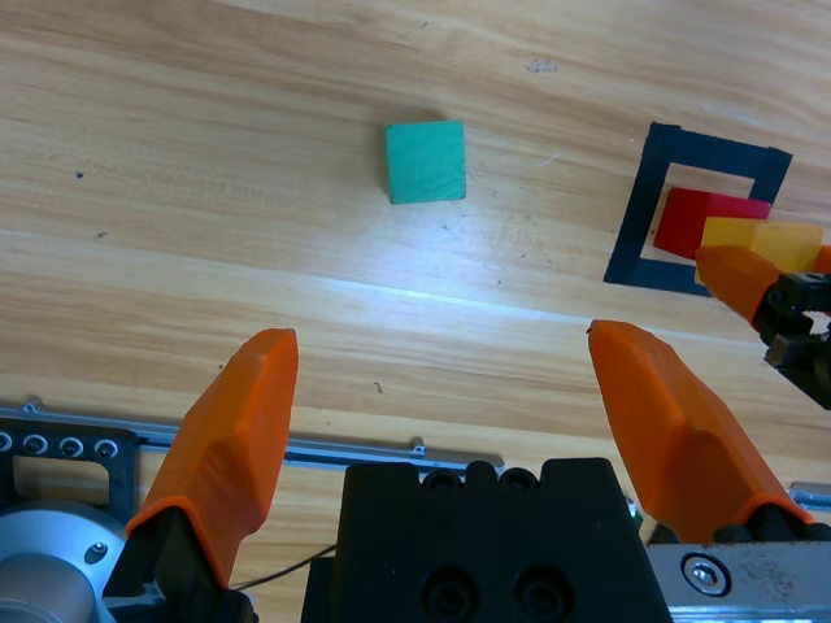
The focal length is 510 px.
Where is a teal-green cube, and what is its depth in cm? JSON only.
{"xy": [427, 161], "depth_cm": 26.5}
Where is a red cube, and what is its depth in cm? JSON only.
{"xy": [701, 216], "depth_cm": 29.8}
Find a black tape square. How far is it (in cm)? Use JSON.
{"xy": [643, 209], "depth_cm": 32.9}
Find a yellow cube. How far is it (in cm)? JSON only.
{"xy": [769, 242], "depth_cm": 26.1}
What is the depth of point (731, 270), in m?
0.25
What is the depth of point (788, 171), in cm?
33.2
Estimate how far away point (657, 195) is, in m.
0.33
